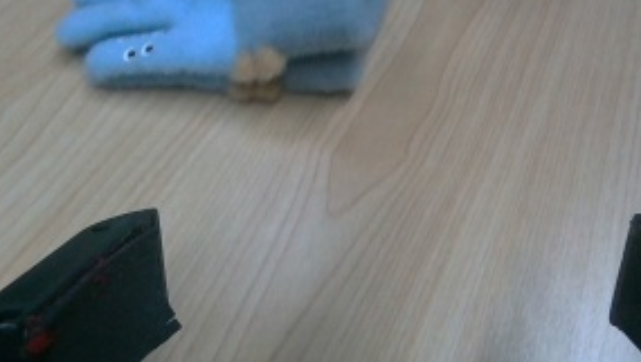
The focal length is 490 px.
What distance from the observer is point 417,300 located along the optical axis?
13.0 cm

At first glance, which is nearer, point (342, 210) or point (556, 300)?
point (556, 300)

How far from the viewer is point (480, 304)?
12.8 cm

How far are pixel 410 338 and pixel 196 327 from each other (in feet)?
0.186

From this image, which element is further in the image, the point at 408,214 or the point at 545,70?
the point at 545,70

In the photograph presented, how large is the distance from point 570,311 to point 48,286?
12.0 cm

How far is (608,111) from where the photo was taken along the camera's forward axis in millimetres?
168

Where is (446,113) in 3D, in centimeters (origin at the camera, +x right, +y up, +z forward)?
(4.5, 2.4, 17.3)

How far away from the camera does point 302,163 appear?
163mm

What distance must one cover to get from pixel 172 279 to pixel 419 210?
2.96 inches

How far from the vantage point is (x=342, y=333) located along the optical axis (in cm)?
12.5

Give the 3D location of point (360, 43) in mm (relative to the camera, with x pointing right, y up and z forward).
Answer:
(13, 43, 158)

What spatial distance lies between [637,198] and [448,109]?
2.64 inches

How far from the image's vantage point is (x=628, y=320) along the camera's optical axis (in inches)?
3.27

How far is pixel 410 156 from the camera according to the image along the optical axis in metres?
0.162

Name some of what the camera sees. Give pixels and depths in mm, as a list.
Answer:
- blue gloves (237, 7): 175 mm

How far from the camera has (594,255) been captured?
0.441ft

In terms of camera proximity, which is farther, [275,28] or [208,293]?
[275,28]
